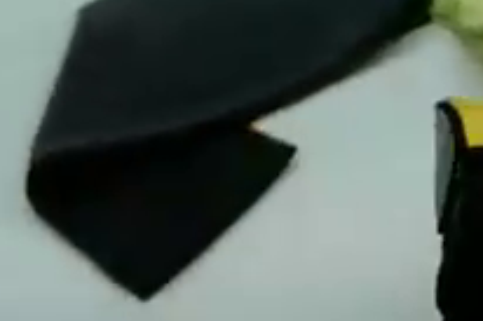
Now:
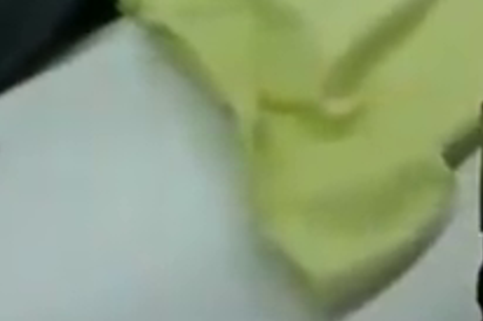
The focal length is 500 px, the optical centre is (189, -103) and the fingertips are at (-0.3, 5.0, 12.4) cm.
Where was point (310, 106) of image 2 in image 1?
out of view
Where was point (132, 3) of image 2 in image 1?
[447, 6]
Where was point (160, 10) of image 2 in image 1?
out of view
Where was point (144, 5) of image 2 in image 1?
[462, 9]
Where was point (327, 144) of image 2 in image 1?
out of view
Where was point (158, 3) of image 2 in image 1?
[480, 7]
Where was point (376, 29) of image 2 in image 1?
out of view
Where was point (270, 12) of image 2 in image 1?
out of view
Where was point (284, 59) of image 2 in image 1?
out of view
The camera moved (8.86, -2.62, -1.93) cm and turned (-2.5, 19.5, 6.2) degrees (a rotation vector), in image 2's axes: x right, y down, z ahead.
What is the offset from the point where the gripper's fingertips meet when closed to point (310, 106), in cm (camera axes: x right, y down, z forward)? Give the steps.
Match in image 1: out of view, so can't triangulate
Depth ≈ 22.3 cm
Right of the camera ≈ 5.9 cm
Down from the camera ≈ 10.2 cm
From the fingertips = (right, down, depth) - fingertips = (5.9, 10.2, 22.3) - (-0.3, 5.0, 12.4) = (6.2, 5.2, 9.9) cm
Would the fingertips close on that exact spot? no
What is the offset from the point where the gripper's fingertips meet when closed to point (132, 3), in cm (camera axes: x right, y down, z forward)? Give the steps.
Match in image 1: (447, 6)
Lens distortion: too large to triangulate
Depth ≈ 28.7 cm
Right of the camera = (x - centre x) * depth / focal length = (132 - 189) * 28.7 / 500 = -3.3 cm
Down from the camera = (y - centre y) * depth / focal length = (3 - (-103)) * 28.7 / 500 = 6.1 cm
From the fingertips = (right, down, depth) - fingertips = (-3.3, 6.1, 28.7) - (-0.3, 5.0, 12.4) = (-3.0, 1.1, 16.3) cm
Would the fingertips close on that exact spot? no
